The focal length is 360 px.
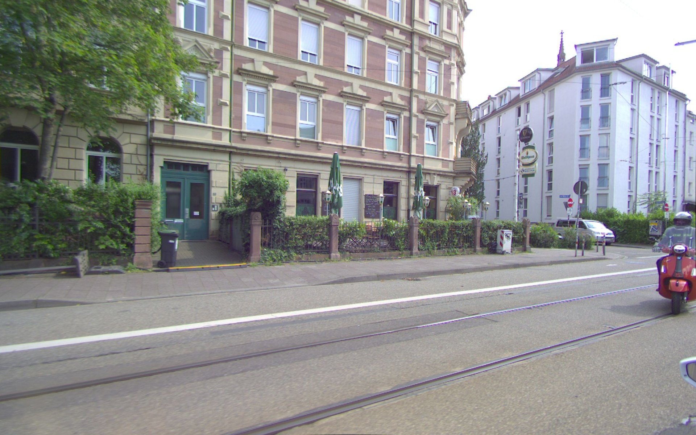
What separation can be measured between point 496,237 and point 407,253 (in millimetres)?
4636

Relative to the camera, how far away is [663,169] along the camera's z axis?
39208mm

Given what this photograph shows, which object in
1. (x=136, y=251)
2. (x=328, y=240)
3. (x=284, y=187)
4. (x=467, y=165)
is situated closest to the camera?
(x=136, y=251)

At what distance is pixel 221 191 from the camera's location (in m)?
15.6

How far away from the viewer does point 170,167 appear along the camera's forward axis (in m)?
14.8

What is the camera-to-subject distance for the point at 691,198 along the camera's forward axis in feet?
143

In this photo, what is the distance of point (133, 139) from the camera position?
14.0m

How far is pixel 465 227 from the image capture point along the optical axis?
15.2 m

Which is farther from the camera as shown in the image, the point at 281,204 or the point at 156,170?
the point at 156,170

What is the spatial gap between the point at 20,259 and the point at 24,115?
7.27 meters

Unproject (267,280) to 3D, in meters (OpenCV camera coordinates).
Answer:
(-2.00, 1.40, 8.54)

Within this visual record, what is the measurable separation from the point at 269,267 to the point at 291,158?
28.8 ft

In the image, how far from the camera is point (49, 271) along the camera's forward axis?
25.9 feet

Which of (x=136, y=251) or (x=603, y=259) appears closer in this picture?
(x=136, y=251)

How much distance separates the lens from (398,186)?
20.8m

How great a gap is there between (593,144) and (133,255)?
38.4 metres

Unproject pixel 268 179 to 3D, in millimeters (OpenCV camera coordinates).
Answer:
(-2342, -1128, 10201)

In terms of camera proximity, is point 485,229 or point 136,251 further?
point 485,229

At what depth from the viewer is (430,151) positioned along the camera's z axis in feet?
72.8

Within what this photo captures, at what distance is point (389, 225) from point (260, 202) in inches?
190

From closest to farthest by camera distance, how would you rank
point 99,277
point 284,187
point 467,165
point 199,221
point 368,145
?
1. point 99,277
2. point 284,187
3. point 199,221
4. point 368,145
5. point 467,165

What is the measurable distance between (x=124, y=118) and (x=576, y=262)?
17803mm

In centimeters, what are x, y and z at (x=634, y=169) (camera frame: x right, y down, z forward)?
(2833, -485, 3559)
